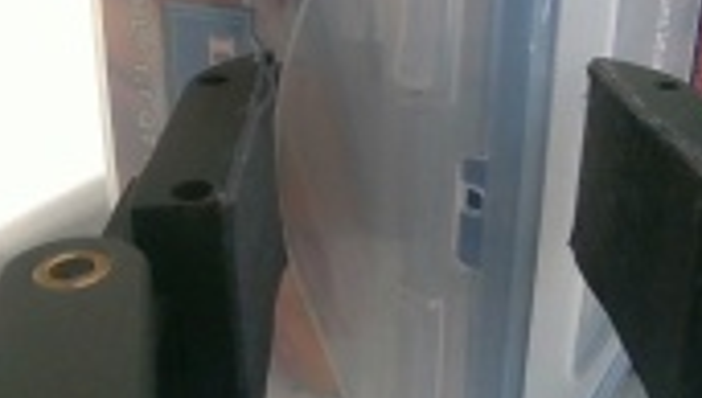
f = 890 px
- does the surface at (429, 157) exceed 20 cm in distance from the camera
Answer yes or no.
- no
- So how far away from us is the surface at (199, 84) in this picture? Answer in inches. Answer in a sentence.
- The camera sees the surface at (199, 84) at a depth of 4.6 in.
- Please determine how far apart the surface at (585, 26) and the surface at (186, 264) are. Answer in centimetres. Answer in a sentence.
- distance from the surface at (585, 26) to the surface at (186, 264) is roughly 9.1 cm
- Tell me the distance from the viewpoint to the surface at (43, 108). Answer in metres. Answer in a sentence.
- The distance between the lens and the surface at (43, 108) is 0.444 m.
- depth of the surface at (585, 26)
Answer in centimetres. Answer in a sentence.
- From where the picture was taken, the surface at (585, 26) is about 14.9 cm away.
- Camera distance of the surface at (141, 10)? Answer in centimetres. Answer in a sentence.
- The estimated depth of the surface at (141, 10) from the camera is 16.6 cm.
